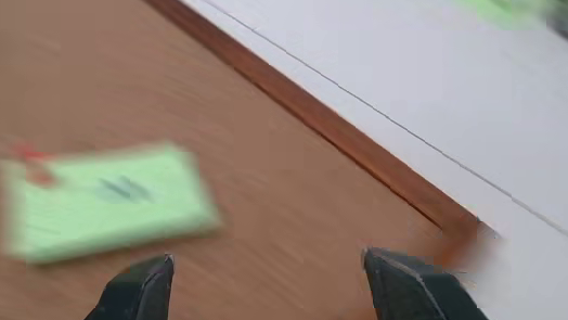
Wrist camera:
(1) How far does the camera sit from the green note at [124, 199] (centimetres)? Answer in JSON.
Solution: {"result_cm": 18.0}
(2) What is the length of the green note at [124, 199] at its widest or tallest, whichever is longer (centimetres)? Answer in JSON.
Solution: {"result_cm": 8.2}
